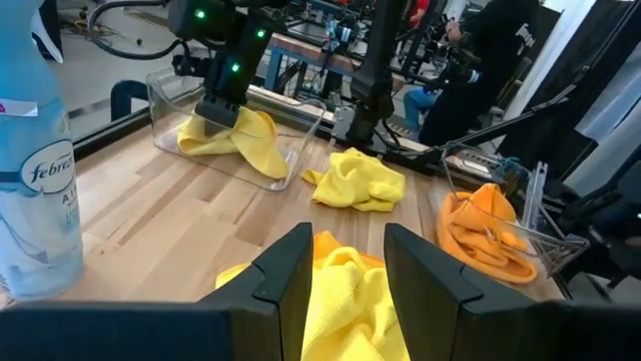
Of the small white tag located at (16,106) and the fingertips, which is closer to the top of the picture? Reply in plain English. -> The small white tag located at (16,106) is nearer the top of the picture than the fingertips.
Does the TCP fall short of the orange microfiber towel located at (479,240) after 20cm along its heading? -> Yes
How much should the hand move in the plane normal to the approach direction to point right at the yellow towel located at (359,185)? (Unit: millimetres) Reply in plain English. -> To line the gripper up with the yellow towel located at (359,185) in its own frame, it should move 46mm to the right and 124mm down.
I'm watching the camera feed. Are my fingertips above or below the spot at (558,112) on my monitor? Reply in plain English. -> In the picture, the fingertips are below the spot at (558,112).
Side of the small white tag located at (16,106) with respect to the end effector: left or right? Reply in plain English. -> To bring the tool in line with the small white tag located at (16,106), nudge it left.
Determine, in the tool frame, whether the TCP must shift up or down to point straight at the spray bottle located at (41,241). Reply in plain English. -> In the gripper frame, the vertical direction toward the spray bottle located at (41,241) is down.
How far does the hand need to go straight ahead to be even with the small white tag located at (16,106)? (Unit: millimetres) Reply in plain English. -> In the pointing direction, the distance still to close between the jaws and the small white tag located at (16,106) is 97mm.
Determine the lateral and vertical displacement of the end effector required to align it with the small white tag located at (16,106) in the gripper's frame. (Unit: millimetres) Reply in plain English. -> The alignment correction needed for the small white tag located at (16,106) in the tool frame is 192mm to the left and 33mm up.
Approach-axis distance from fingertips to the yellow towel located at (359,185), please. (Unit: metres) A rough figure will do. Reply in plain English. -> Along the gripper's pointing direction, the yellow towel located at (359,185) lies ahead of the fingertips by 0.39m.
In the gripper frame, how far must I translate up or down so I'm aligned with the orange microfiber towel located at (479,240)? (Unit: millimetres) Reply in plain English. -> For the arm to point straight at the orange microfiber towel located at (479,240), its up/down shift in the gripper's own frame is 187mm down.
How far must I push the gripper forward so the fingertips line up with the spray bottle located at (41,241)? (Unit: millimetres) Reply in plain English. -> In the pointing direction, the distance still to close between the jaws and the spray bottle located at (41,241) is 115mm.
